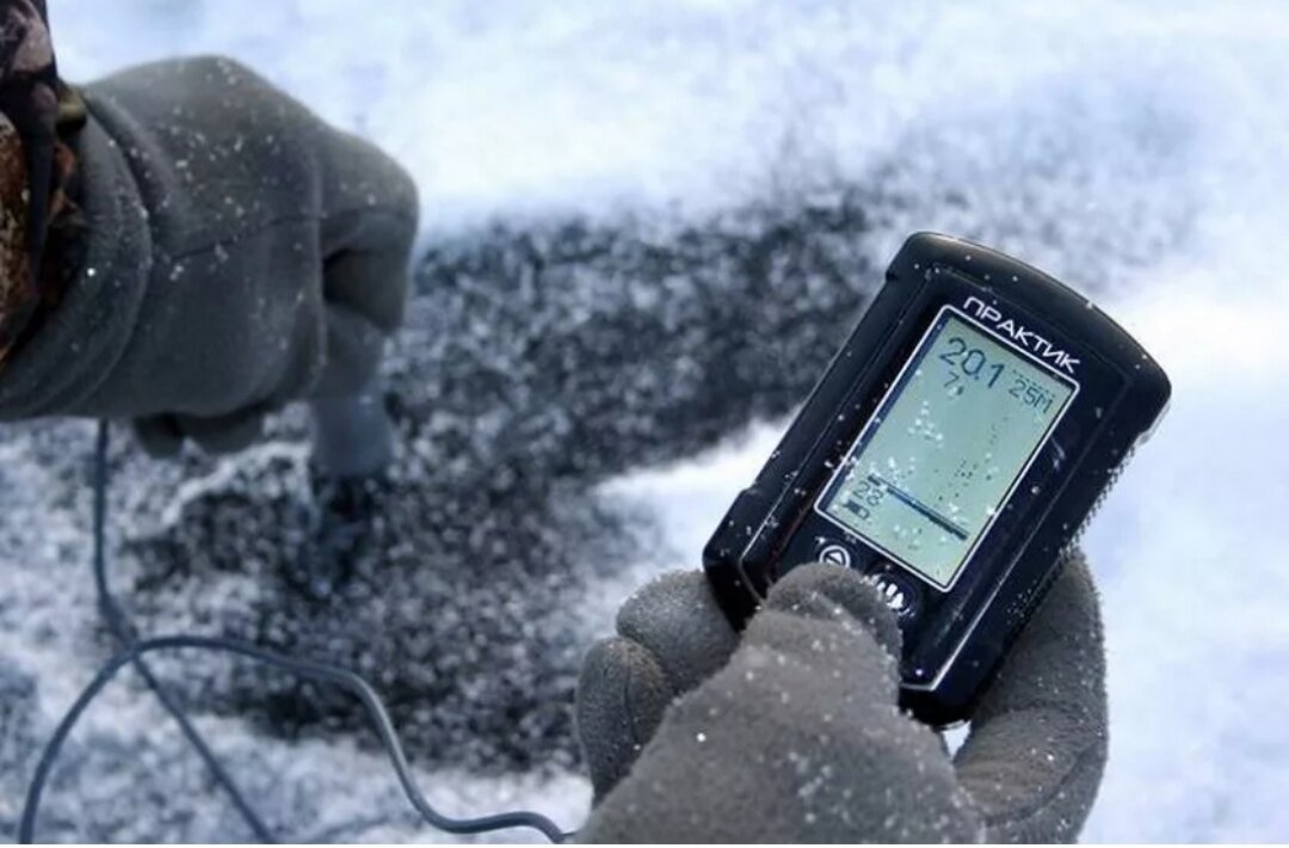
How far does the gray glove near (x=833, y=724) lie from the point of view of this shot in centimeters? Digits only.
51.0
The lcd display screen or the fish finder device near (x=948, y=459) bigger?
fish finder device
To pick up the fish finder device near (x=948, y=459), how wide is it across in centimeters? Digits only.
6.8
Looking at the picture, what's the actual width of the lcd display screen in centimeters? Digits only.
3.5
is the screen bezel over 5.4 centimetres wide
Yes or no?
no
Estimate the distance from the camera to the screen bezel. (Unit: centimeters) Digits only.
60.0
